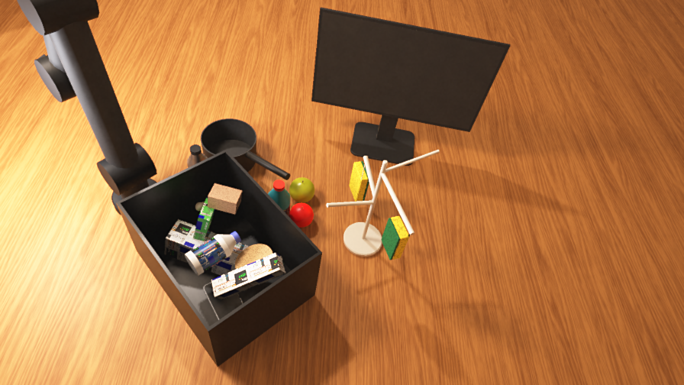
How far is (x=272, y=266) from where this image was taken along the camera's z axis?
107.7 cm

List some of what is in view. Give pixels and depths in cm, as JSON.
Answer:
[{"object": "sponge", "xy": [358, 182], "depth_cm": 131.1}, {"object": "box", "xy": [224, 198], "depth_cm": 116.9}, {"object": "monitor", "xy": [401, 78], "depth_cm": 140.3}]

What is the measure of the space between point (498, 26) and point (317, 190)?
4.565 feet

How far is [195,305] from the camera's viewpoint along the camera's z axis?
117.6cm

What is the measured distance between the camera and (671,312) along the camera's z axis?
4.413 ft

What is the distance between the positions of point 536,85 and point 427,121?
0.74 m

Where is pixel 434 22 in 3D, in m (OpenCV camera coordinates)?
(0.440, -0.805, 2.184)

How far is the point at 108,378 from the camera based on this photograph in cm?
104.8

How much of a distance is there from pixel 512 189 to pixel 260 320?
96.4 centimetres

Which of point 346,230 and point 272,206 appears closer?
point 272,206

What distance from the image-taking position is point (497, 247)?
141.3 centimetres

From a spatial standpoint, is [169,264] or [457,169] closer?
[169,264]

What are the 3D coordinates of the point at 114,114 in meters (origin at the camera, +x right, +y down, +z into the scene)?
(-0.538, -0.185, 1.092)

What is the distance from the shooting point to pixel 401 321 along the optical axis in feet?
4.01

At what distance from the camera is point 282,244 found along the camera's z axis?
1.22 m

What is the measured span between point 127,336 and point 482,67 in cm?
118.4

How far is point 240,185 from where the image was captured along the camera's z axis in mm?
1258
